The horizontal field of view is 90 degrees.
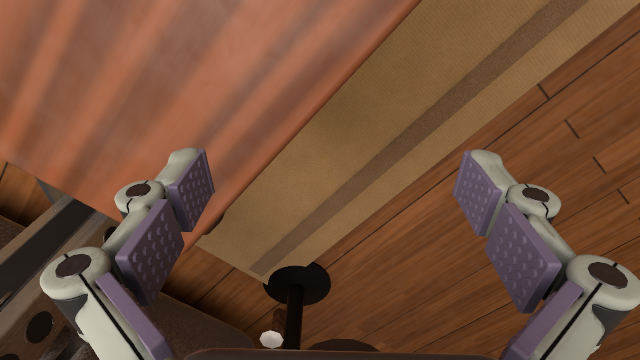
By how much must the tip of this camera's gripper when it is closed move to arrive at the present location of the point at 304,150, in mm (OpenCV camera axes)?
(-63, -105, 1049)

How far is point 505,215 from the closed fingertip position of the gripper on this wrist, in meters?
0.07

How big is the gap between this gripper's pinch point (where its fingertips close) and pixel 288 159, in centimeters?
108.0

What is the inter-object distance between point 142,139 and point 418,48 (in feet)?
2.95

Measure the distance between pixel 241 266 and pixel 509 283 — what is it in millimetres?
1540

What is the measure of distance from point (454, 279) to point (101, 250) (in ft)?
5.68

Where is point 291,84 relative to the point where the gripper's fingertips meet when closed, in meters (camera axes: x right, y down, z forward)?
(-0.032, -0.084, 0.157)

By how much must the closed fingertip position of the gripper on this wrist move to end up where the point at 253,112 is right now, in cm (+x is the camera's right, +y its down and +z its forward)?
(-7.0, -6.1, 17.3)

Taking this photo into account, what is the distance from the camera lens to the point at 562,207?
134.1 cm

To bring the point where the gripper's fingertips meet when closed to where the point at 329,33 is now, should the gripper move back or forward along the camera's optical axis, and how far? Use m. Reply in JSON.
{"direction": "forward", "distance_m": 0.133}

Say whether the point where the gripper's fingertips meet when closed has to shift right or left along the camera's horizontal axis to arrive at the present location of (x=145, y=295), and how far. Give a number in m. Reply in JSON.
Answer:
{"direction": "left", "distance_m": 0.057}

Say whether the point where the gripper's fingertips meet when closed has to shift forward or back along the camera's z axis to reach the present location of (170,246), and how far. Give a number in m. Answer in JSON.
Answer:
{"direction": "back", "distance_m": 0.032}

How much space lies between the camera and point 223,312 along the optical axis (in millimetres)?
1755

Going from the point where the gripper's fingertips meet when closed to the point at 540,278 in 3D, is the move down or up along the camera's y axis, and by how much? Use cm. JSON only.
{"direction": "down", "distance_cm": 3.1}

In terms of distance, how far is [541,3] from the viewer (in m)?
0.92

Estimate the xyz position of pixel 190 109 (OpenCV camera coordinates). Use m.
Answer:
(-0.125, -0.068, 0.312)

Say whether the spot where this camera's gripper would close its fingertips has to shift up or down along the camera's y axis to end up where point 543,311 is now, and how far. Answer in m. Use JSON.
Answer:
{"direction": "down", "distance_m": 0.034}

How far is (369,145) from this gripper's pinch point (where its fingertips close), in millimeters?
1056

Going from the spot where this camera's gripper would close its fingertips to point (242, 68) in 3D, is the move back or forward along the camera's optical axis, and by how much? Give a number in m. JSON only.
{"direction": "forward", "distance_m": 0.150}

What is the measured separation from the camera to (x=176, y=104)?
0.31 meters
